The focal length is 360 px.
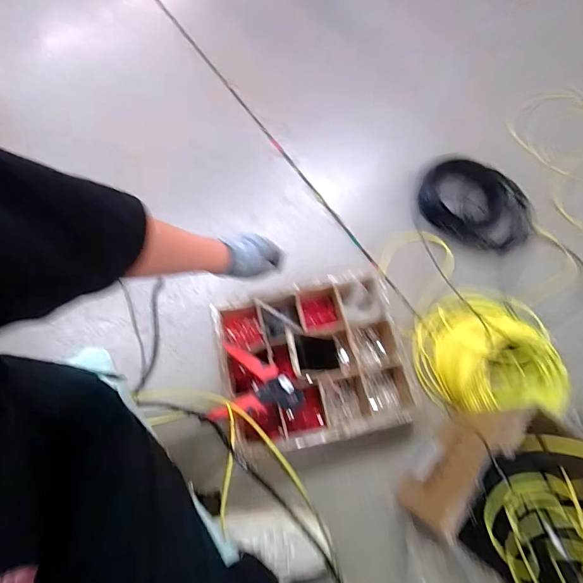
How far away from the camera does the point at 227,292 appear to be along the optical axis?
789mm

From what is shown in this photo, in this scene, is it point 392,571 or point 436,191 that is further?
point 436,191

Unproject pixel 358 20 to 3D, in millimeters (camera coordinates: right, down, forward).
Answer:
(276, -1122, 1505)

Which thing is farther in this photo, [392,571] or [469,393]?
[469,393]

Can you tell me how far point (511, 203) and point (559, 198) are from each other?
174mm

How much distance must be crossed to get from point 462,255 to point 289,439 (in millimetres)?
549

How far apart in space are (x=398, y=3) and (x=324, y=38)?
373mm

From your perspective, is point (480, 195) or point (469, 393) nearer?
point (469, 393)

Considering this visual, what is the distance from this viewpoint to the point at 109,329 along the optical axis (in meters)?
0.758

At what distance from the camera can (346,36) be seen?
159.7 cm

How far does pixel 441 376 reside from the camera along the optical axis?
2.322 feet

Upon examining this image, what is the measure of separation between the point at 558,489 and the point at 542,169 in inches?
30.36

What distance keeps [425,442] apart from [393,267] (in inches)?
14.80

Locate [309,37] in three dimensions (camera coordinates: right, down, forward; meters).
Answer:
(0.084, -1.178, 1.686)

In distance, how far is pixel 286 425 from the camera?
633 mm

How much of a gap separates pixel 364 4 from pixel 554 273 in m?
1.354

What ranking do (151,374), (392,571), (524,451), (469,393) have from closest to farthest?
(524,451) < (392,571) < (469,393) < (151,374)

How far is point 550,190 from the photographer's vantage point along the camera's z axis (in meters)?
0.903

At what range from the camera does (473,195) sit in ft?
2.716

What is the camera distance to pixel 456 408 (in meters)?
0.674

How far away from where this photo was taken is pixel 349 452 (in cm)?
72.4

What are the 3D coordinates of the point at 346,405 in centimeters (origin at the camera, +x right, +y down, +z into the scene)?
(10.5, 21.5, 68.8)

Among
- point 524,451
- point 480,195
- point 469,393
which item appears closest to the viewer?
point 524,451
